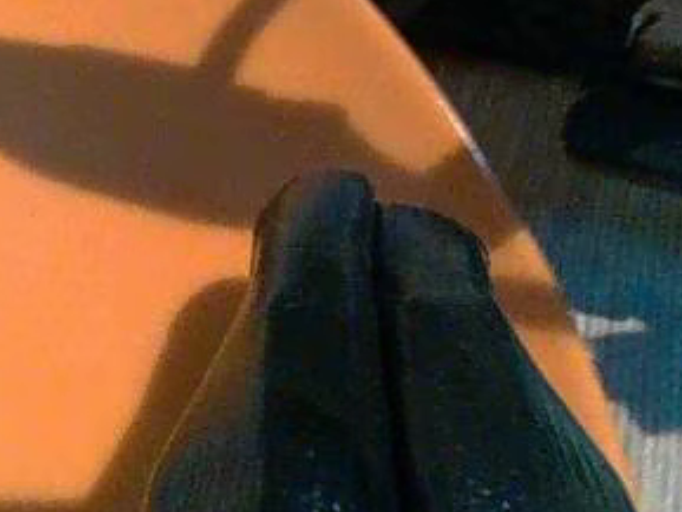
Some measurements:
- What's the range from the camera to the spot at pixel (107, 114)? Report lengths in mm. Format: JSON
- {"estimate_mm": 147}
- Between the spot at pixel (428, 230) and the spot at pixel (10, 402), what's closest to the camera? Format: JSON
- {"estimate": "spot at pixel (428, 230)"}
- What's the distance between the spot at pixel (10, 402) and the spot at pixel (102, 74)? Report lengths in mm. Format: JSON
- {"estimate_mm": 57}
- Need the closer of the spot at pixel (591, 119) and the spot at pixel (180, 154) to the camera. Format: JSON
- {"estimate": "spot at pixel (591, 119)"}
